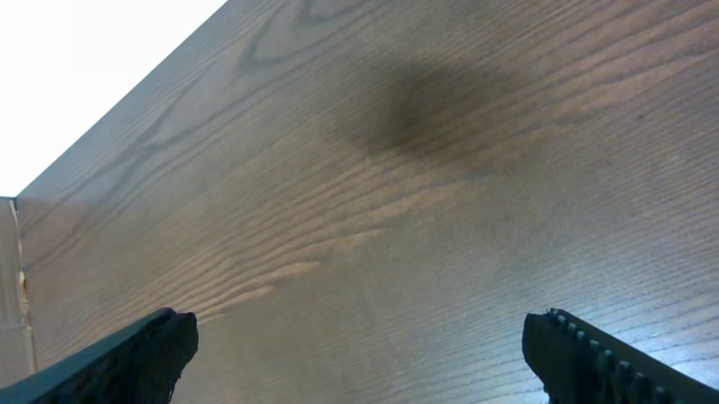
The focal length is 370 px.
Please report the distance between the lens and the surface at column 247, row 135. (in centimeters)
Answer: Roughly 41.4 cm from the viewpoint.
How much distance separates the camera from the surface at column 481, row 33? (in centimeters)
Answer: Looks like 31.6 cm.
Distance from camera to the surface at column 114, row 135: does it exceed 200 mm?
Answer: Yep
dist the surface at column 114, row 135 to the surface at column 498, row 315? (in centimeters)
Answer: They're about 55.0 cm apart.
